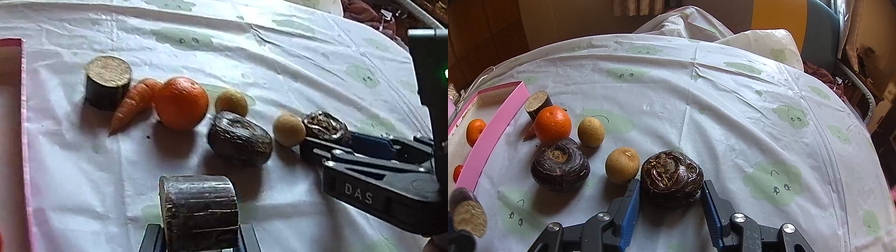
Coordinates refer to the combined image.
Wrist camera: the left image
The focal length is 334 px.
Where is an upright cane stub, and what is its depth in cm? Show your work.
Position in the image: (109, 82)
Endpoints: (85, 83), (130, 83)
Size in the image = 130 - 85 = 45 px
Actual size ≈ 3.2 cm
Depth = focal length × actual size / size in the image = 334 × 3.2 / 45 = 23.8 cm
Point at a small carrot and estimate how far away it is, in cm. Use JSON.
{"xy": [134, 104], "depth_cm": 23.1}
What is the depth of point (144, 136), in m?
0.227
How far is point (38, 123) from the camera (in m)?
0.210
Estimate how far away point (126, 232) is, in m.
0.171
